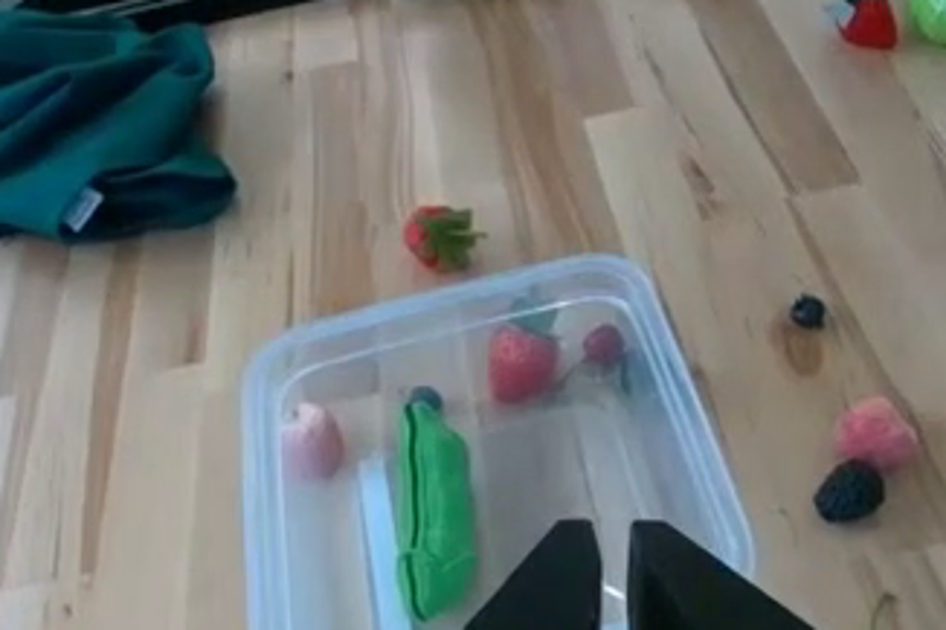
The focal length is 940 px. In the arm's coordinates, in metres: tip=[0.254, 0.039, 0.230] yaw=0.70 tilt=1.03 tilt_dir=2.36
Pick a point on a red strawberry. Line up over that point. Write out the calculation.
Red strawberry: at (520, 361)
Spot straight below the gripper: below the image
Gap right in the image: about -0.055 m
Gap up in the image: about 0.239 m
Image right, in the arm's axes = (cos(yaw), sin(yaw)) = (cos(0.70), sin(0.70)) = (0.765, 0.644)
Image up, in the arm's axes = (-sin(yaw), cos(yaw)) = (-0.644, 0.765)
Move = gap right * image right + gap up * image up = -0.055 * (0.765, 0.644) + 0.239 * (-0.644, 0.765) = (-0.196, 0.147) m
Goal = tip + move = (0.254, 0.039) + (-0.196, 0.147) = (0.058, 0.186) m
Distance to move = sqrt((-0.196)^2 + 0.147^2) = 0.245 m
Lined up already (within 0.02 m)? 0.245 >= 0.02, so no
